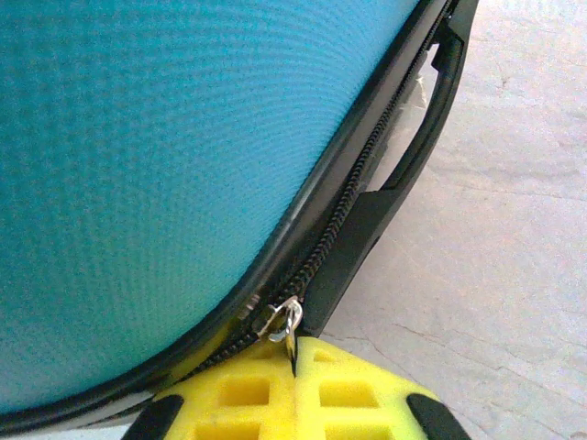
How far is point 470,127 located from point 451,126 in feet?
0.040

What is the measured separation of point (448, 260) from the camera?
0.193m

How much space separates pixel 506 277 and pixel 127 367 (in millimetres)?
188

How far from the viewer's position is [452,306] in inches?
7.08

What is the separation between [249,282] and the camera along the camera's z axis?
0.073 meters

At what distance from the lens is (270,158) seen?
0.210ft

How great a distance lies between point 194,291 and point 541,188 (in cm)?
22.8

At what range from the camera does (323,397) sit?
0.070 meters

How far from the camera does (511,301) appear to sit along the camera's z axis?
0.180 meters

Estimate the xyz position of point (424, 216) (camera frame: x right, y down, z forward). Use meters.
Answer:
(0.078, -0.003, 0.208)

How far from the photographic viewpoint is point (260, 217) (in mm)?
69

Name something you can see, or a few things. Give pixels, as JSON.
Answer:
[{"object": "black zipper band", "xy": [344, 206]}, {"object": "black side handle", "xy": [417, 137]}]

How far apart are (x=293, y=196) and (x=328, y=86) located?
0.022 metres

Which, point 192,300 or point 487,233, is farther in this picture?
point 487,233

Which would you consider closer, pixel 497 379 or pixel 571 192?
pixel 497 379

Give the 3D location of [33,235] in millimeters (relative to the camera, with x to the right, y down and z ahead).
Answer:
(-31, 2, 44)

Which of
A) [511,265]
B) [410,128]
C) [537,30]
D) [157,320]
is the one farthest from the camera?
[537,30]

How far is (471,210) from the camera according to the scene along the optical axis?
0.686 feet
